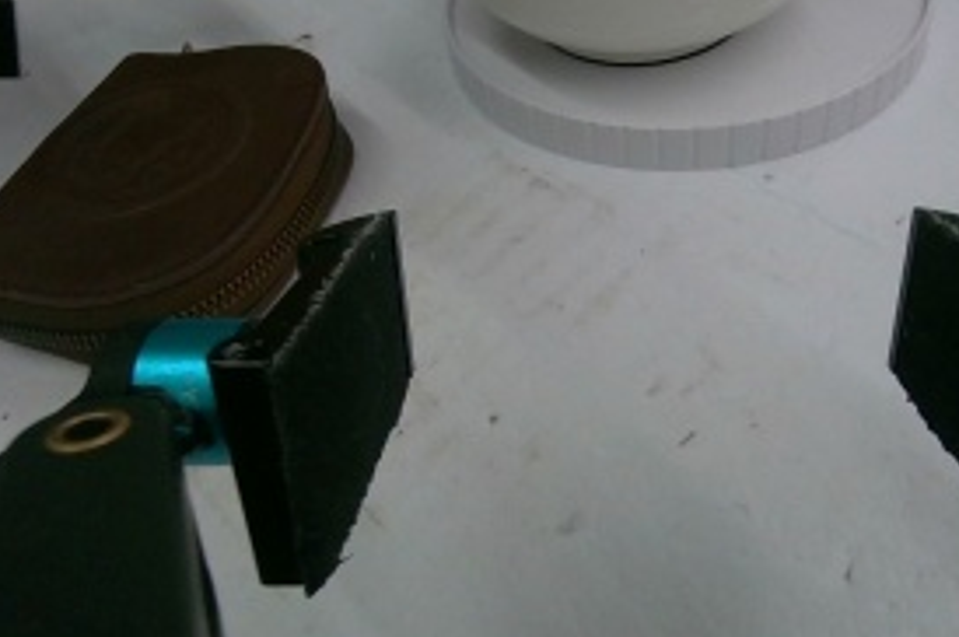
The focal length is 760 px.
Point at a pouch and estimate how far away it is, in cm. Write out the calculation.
Position in the image: (145, 225)
Edges: (30, 345), (315, 60)
Size in pixels = sqrt((315 - 30)^2 + (345 - 60)^2) = 403 px
Actual size ≈ 11.0 cm
Depth = focal length * actual size / size in pixels = 760 * 11.0 / 403 = 20.7 cm
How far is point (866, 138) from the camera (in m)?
0.23
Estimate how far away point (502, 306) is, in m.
0.20
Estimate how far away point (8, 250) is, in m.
0.19
